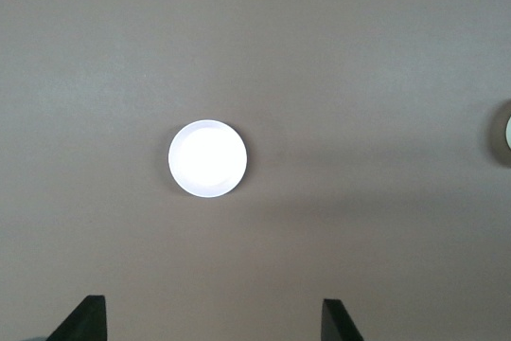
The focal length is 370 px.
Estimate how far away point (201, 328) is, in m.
0.645
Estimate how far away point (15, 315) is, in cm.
63.0
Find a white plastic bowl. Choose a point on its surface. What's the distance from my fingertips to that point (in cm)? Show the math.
Where the fingertips would meet: pixel (214, 320), depth ≈ 16.4 cm
White plastic bowl: pixel (208, 153), depth ≈ 59.7 cm
Ahead = object depth − fingertip depth = 59.7 − 16.4 = 43.3 cm
Right of the fingertips ≈ -3.7 cm
Down from the fingertips ≈ -10.7 cm
Straight-line distance = √(ahead² + right² + down²) = √(43.3² + (-3.7)² + (-10.7)²) = 44.8 cm
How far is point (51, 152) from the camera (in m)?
0.589
